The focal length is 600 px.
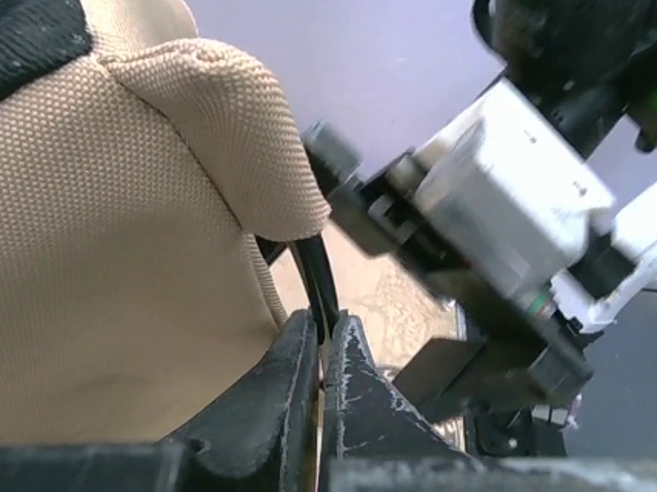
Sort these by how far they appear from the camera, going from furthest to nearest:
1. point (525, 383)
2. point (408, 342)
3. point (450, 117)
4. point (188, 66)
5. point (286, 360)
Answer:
point (450, 117), point (408, 342), point (525, 383), point (286, 360), point (188, 66)

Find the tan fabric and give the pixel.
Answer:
[56, 251]

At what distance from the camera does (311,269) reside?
128 millimetres

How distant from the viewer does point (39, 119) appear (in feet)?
0.286

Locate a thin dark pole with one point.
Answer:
(313, 274)

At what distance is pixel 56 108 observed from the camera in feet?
0.286

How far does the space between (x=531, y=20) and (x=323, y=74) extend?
578mm

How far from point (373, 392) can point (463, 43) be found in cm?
69.1

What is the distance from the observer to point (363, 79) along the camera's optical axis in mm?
756

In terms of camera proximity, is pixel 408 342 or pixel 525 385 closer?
pixel 525 385

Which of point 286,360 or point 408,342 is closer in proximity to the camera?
point 286,360

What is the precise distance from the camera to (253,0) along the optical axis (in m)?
0.700

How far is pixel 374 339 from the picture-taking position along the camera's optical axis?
0.652 m

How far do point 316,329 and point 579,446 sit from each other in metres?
0.631

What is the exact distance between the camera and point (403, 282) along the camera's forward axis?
726mm

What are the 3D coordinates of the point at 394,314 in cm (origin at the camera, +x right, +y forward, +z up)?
(7.6, 68.7, -7.8)

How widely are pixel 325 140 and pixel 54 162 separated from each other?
12.1cm

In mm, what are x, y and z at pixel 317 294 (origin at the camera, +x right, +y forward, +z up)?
(-2, 131, -10)

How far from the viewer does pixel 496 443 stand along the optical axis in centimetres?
61.1
